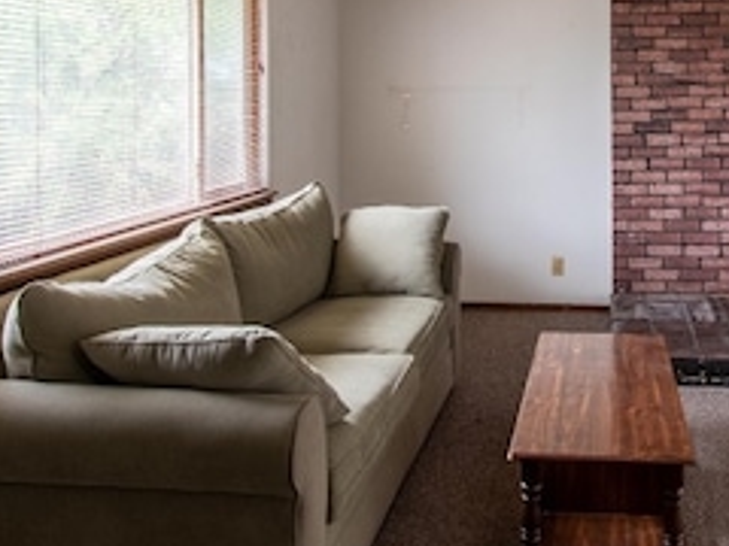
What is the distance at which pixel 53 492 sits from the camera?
7.14 feet

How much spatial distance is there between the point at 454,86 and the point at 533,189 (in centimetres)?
79

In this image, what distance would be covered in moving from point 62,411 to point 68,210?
1093mm

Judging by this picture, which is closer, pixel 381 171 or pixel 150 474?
pixel 150 474

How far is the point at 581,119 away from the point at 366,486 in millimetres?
3339

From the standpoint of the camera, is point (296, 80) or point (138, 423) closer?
point (138, 423)

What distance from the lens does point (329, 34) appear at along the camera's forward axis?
5.41m

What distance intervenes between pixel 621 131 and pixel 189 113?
2669 millimetres

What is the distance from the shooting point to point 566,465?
2.71 metres

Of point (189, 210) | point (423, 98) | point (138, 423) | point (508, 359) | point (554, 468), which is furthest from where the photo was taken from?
point (423, 98)

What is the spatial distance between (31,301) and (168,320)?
42 centimetres

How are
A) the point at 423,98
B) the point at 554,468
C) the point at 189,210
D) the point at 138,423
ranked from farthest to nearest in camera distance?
the point at 423,98
the point at 189,210
the point at 554,468
the point at 138,423

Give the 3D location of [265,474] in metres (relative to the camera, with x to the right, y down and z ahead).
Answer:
(-0.19, 0.40, 2.02)

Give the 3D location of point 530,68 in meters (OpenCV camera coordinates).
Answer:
(1.01, -1.24, 5.32)

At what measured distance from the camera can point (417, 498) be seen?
3144 millimetres

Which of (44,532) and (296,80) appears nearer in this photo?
(44,532)

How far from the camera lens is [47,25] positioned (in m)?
2.84

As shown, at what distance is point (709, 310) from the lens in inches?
192

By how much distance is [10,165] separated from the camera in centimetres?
275

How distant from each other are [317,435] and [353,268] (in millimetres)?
1889

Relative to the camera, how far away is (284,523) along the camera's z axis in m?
2.08

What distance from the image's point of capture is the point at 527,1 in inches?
206

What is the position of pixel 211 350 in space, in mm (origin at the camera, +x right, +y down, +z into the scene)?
(-331, 158, 2128)
